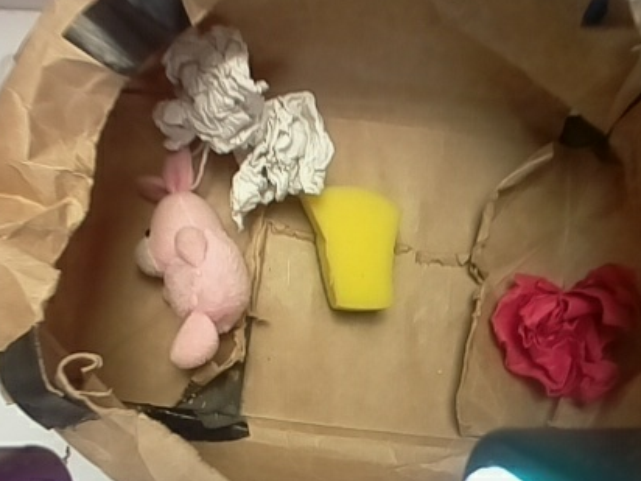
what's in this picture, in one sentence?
A few soft or crumpled items, including a pink stuffed animal, lie in a brown box.
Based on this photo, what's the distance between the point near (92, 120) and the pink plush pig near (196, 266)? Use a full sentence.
The distance from the point near (92, 120) to the pink plush pig near (196, 266) is 2.6 inches.
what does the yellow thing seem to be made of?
It looks like soft foam or sponge.
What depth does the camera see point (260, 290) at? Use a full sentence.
From the viewpoint of this photo, point (260, 290) is 9.3 inches away.
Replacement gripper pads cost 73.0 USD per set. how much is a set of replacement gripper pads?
73.0 USD
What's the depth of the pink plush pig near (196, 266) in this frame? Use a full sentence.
The picture puts the pink plush pig near (196, 266) at a depth of 7.7 inches.
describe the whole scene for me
It's a view down into a brown box with rough, papery sides and some black tape. Inside are a pink plush toy, crumpled white paper, a yellow sponge-like block and a crumpled red item. Dark parts, probably the gripper's, show at the bottom edge.
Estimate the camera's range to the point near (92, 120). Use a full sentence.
The point near (92, 120) lies at roughly 6.0 inches from the camera.
